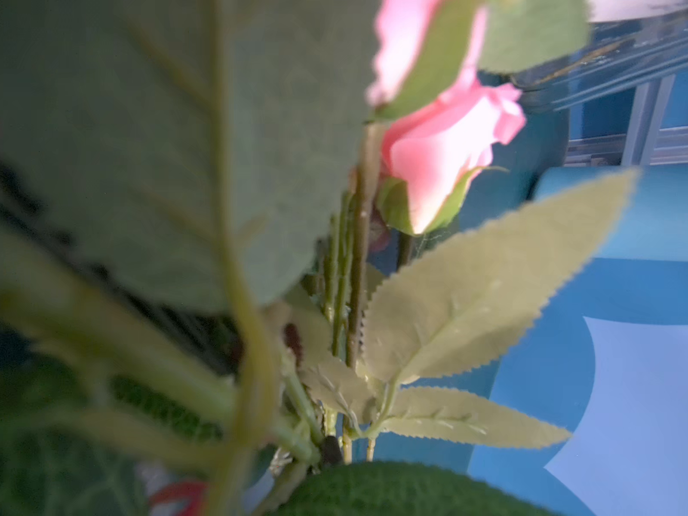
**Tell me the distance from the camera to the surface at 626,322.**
41.4 cm

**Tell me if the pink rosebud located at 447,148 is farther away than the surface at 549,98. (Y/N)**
N

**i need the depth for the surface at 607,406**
38.6 cm

